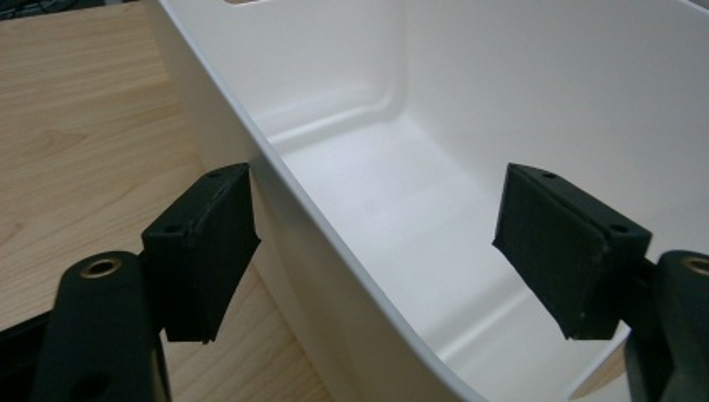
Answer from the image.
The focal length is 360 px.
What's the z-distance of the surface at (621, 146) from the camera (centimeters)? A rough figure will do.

21 centimeters from the camera.

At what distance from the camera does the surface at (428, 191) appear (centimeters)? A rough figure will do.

27 centimeters.

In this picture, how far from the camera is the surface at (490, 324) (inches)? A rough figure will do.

8 inches.

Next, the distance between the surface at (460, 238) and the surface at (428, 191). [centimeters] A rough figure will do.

Around 4 centimeters.

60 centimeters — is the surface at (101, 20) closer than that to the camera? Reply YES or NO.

YES

